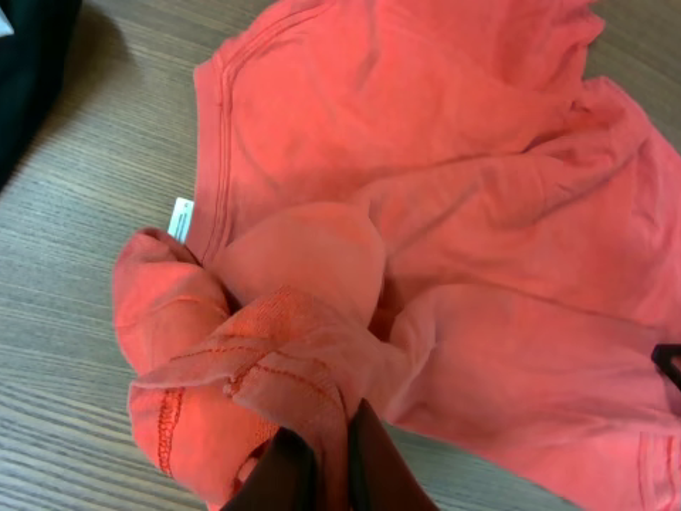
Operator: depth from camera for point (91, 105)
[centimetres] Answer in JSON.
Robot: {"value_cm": 29.9}
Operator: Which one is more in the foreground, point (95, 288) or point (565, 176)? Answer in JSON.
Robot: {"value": "point (95, 288)"}
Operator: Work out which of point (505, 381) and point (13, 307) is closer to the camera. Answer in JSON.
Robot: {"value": "point (13, 307)"}
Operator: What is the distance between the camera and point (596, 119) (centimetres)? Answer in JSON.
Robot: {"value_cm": 39.0}
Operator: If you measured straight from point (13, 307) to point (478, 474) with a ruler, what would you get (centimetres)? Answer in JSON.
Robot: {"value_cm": 35.2}
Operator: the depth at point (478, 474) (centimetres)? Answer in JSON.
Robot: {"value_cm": 36.2}
